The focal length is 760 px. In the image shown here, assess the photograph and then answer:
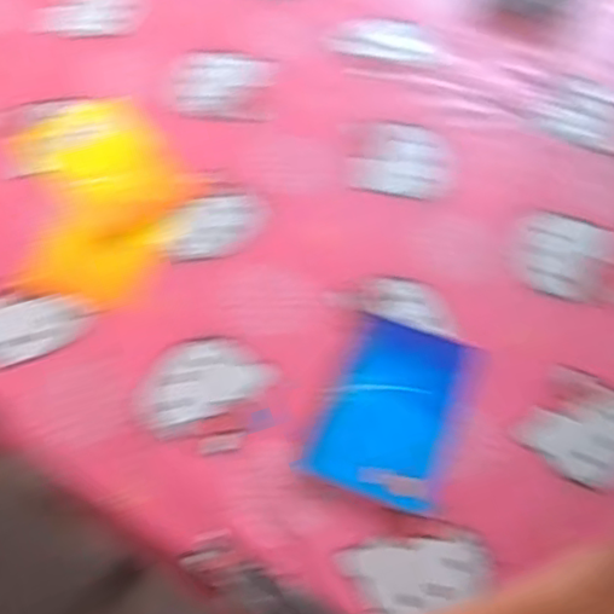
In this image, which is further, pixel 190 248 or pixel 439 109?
pixel 439 109

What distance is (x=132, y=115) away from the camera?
645 mm

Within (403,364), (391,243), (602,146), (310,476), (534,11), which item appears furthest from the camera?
(534,11)

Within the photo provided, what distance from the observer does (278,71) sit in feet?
2.245

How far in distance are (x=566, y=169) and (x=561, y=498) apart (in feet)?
0.935

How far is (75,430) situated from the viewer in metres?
0.485

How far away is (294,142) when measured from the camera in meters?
0.636

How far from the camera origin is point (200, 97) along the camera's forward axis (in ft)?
2.174

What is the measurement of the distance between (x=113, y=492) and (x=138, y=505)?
0.73 inches

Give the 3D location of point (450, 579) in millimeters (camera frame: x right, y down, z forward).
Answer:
(87, 165, 446)

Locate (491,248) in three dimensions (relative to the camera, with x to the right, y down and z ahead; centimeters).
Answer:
(14.3, -4.3, 60.0)

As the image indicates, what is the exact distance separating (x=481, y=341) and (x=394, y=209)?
13.3 centimetres

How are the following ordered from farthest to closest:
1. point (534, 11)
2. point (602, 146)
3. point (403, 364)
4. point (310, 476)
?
1. point (534, 11)
2. point (602, 146)
3. point (403, 364)
4. point (310, 476)

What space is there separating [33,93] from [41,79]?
1.8 cm

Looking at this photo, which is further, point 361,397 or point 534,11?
point 534,11

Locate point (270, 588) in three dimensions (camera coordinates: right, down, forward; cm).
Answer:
(-2.2, 16.8, 43.7)

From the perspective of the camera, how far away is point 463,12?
2.412ft

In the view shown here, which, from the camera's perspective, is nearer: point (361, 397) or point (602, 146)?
point (361, 397)

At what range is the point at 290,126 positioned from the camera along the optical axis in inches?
25.41

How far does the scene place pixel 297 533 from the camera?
0.453 m

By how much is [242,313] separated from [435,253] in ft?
0.515

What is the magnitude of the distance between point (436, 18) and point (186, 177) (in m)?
0.297

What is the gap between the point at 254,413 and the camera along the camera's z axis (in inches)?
19.65
